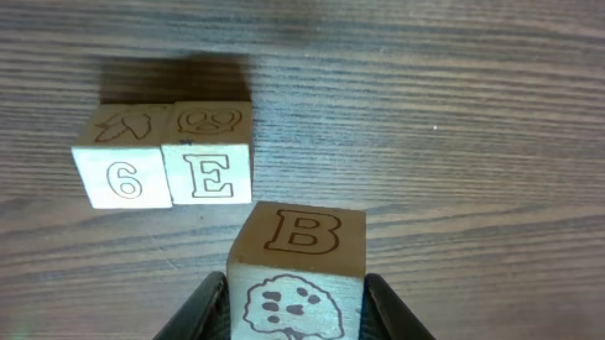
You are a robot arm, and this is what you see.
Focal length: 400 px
What gripper opening do I need for the cube at (205, 146)? Around 3.0 centimeters.
Camera-wise, the block at (296, 261) or the cube at (205, 146), which is closer? The block.
So how far is the cube at (205, 146) from the block at (296, 261)? Around 6.5 centimeters.
